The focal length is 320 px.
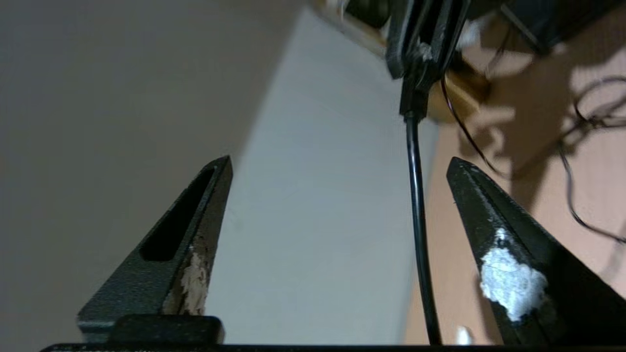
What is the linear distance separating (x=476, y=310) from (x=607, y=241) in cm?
19.6

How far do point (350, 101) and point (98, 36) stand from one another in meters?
0.421

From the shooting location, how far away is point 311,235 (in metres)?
0.529

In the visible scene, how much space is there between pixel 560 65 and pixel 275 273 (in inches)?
22.09

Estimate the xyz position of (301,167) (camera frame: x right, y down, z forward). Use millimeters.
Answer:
(-23, -22, 548)

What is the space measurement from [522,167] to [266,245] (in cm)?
42.1

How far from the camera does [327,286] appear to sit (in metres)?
0.522

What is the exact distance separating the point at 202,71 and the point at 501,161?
517 mm

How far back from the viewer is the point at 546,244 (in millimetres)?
80

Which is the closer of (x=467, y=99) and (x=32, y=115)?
(x=32, y=115)

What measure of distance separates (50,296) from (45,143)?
0.183m

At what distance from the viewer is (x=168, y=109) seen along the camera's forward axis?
465 mm

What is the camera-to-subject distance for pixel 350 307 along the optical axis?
21.02 inches

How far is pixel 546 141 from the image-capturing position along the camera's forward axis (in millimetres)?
485

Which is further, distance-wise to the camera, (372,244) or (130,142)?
(372,244)

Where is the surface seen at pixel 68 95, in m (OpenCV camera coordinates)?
(-0.321, -0.111, 0.410)

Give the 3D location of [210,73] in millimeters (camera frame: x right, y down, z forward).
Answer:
(-166, -170, 506)

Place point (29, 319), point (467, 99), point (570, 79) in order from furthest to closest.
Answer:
point (467, 99) > point (570, 79) > point (29, 319)

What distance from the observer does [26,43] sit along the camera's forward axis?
0.401 m

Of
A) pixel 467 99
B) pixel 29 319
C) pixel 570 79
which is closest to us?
pixel 29 319

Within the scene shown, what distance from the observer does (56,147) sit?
15.46 inches

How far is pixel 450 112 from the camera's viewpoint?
66.0cm

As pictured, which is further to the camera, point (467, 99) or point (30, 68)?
point (467, 99)
